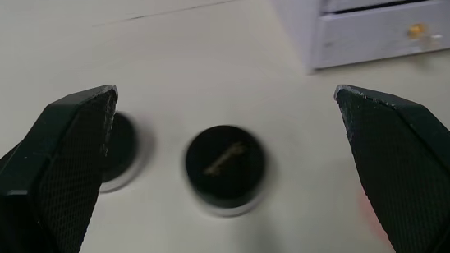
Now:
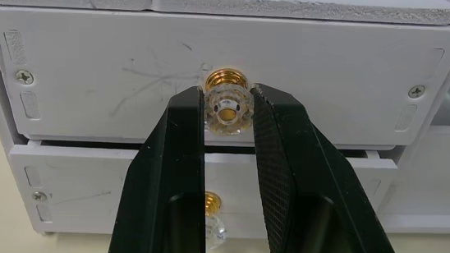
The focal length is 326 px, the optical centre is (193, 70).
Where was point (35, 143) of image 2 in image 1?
[333, 13]
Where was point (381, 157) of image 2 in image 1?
out of view
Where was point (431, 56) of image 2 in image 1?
out of view
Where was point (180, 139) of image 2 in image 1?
on the gripper
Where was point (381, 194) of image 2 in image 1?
out of view
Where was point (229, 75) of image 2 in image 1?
out of view
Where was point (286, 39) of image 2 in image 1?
out of view
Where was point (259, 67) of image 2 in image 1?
out of view
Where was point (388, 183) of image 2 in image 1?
out of view
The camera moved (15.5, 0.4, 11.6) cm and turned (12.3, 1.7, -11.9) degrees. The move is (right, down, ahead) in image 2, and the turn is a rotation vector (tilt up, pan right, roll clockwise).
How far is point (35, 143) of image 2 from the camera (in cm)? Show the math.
Same point in image 1: (333, 13)
Lens distortion: small
Without the rotation = (333, 13) rotated by (-12.3, -1.7, 11.9) degrees = (322, 112)
Disparity in x = 322 - 35 = 287 px
Pixels from centre = 322 - 193 = 129 px
Depth = (focal length * move right - pixels from centre * move ahead) / disparity = (326 * 15.5 - 129 * 11.6) / 287 = (5053 - 1496.4) / 287 = 3556.6 / 287 = 12.4 cm
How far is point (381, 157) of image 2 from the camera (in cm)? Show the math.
Same point in image 1: out of view, so can't triangulate
Estimated depth: about 12.7 cm
